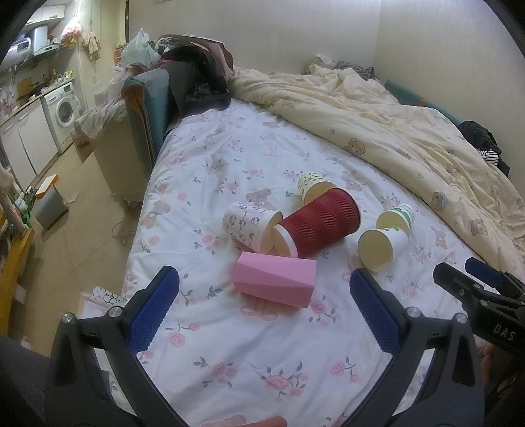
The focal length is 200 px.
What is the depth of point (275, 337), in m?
0.21
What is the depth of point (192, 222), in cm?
32.5
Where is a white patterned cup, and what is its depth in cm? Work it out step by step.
Pixel: (248, 223)
Opposite edges: (243, 244), (257, 206)
Apparent size = sqrt((257 - 243)**2 + (244 - 206)**2) = 40 px
Physical size ~ 5.7 cm
Distance from the camera = focal length * physical size / apparent size = 200 * 5.7 / 40 = 28.5 cm
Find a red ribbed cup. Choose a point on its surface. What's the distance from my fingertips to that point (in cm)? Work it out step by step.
Where the fingertips would meet: pixel (263, 263), depth ~ 13.1 cm
Red ribbed cup: pixel (330, 217), depth ~ 28.0 cm
Ahead = object depth - fingertip depth = 28.0 - 13.1 = 14.9 cm
Right of the fingertips ~ 9.7 cm
Down from the fingertips ~ -2.6 cm
Total distance = sqrt(ahead**2 + right**2 + down**2) = sqrt(14.9**2 + 9.7**2 + (-2.6)**2) = 18.0 cm
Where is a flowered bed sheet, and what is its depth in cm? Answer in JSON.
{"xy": [226, 353], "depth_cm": 18.8}
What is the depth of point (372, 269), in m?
0.29
